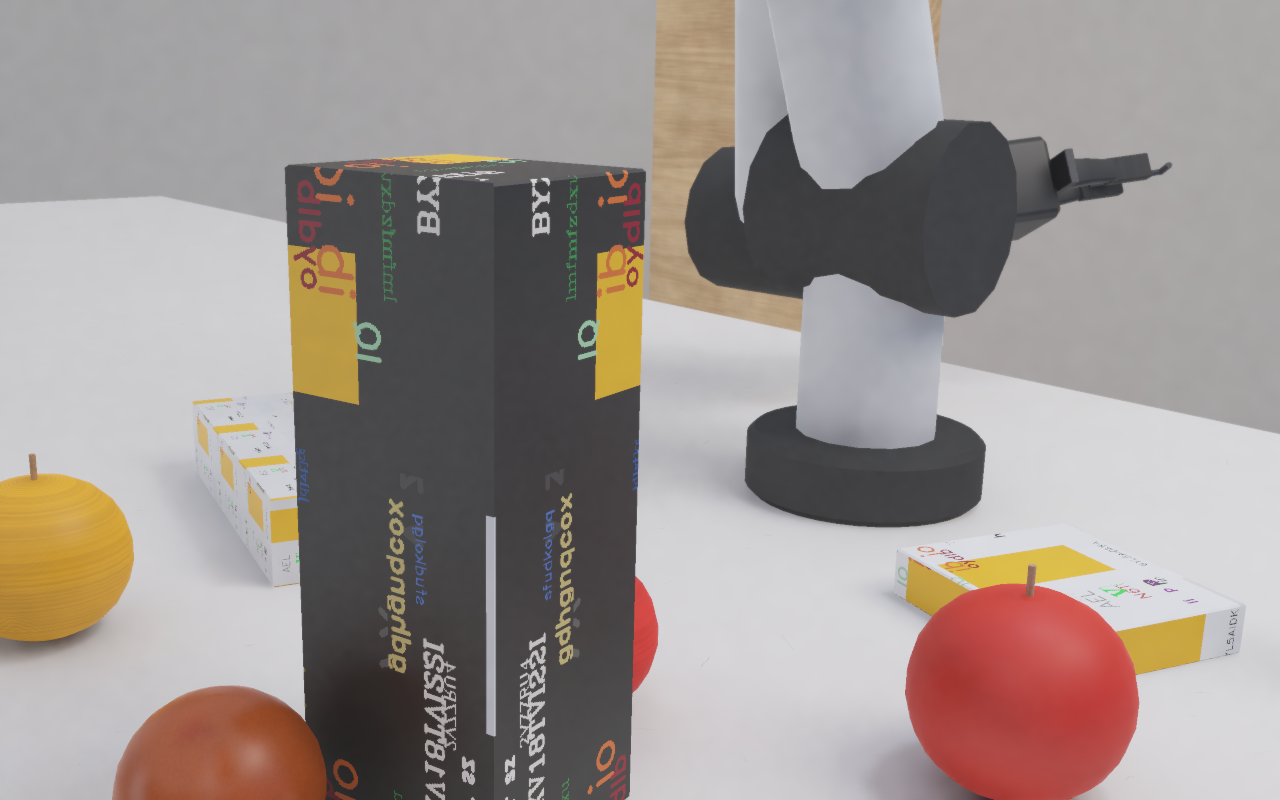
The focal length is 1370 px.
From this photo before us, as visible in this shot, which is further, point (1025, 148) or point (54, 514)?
point (1025, 148)

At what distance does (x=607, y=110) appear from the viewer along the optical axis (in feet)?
10.80

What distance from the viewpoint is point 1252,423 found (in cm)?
288.1

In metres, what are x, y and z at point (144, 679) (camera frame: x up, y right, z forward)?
(-0.104, -0.184, 0.507)

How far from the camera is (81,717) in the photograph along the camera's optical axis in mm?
477

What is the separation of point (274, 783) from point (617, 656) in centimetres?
10.7

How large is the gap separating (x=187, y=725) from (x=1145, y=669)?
0.36m

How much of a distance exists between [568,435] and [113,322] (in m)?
0.89

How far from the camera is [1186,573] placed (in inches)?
25.27

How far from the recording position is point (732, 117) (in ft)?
7.22

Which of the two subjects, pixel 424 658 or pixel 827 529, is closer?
pixel 424 658

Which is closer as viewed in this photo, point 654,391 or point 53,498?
point 53,498

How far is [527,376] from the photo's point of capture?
0.35 metres

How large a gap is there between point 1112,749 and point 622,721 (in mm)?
149

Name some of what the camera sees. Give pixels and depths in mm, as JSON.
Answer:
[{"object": "box", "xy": [467, 472], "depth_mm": 354}]

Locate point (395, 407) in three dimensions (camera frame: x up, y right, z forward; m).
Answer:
(-0.002, -0.065, 0.363)

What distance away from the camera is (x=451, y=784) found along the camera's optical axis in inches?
14.93

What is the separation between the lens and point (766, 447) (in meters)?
0.72
